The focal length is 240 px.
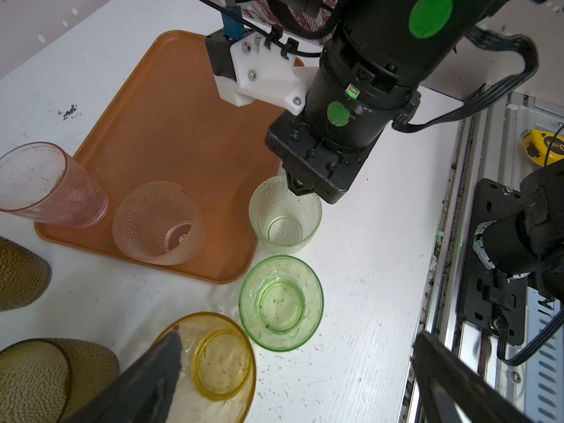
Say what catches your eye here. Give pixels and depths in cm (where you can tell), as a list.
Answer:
- tray (179, 128): 36.7 cm
- pink tumbler (44, 186)
- pale green tumbler (284, 215)
- yellow tumbler (221, 360): 25.6 cm
- frosted tumbler (159, 224): 28.3 cm
- clear green tumbler (281, 304)

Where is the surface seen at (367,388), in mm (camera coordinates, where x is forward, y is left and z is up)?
(248, -91, -174)

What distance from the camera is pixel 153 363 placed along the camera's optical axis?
0.08 meters

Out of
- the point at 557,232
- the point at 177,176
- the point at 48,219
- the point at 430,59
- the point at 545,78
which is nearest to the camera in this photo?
the point at 430,59

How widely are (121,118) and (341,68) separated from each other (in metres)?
0.37

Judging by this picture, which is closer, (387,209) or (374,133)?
(374,133)

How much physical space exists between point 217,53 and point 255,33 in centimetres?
3.1

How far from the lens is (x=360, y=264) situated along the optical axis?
0.971 feet

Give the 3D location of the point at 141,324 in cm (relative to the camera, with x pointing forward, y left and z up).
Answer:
(27.3, 15.2, -11.5)

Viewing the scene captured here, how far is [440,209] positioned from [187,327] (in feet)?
1.12

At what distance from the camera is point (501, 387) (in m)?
0.24

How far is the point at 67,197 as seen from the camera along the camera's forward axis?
257mm

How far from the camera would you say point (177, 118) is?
1.227 feet

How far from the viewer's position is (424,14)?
90 mm

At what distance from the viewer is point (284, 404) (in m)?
0.24

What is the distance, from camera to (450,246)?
12.10 inches

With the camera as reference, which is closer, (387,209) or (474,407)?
(474,407)

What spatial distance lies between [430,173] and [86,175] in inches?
17.75
